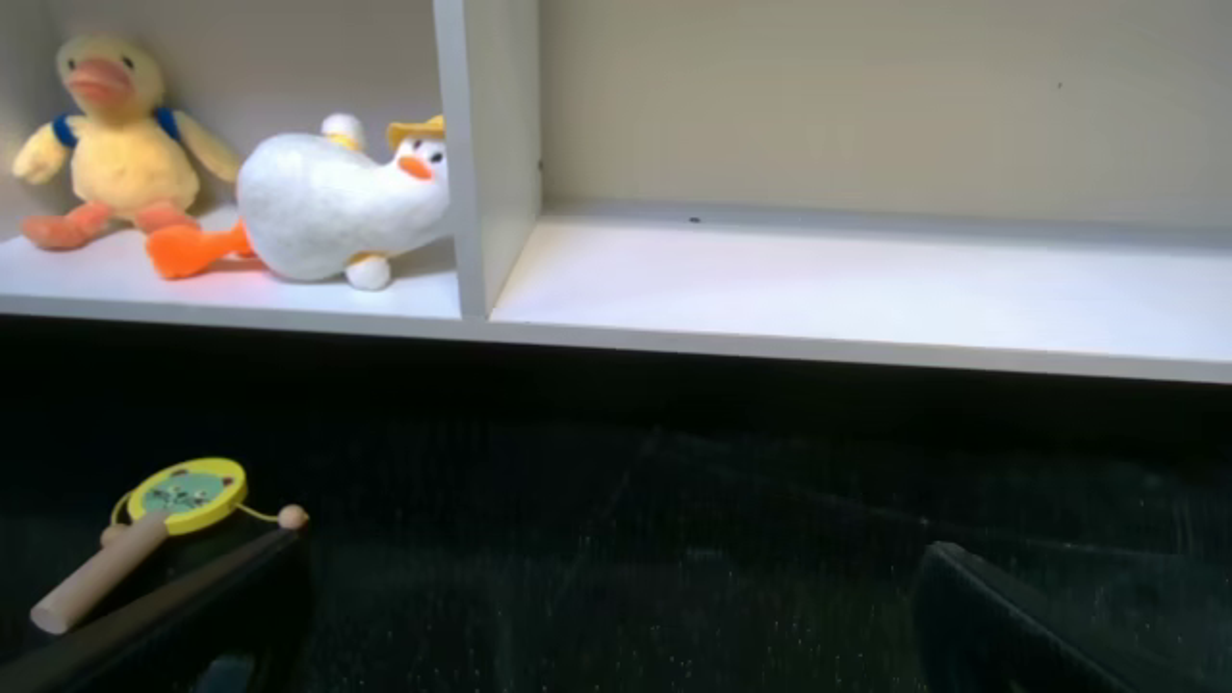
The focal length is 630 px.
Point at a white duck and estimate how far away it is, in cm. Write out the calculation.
Location: (339, 212)
Opposite edges: (296, 278), (299, 136)
Span in the image = sqrt((299 - 296)^2 + (278 - 136)^2) = 142 px
Actual span: about 7.3 cm
Depth = focal length * actual span / span in the image = 630 * 7.3 / 142 = 32.4 cm
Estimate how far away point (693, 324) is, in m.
0.313
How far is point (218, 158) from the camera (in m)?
0.421
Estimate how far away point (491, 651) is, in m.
0.256
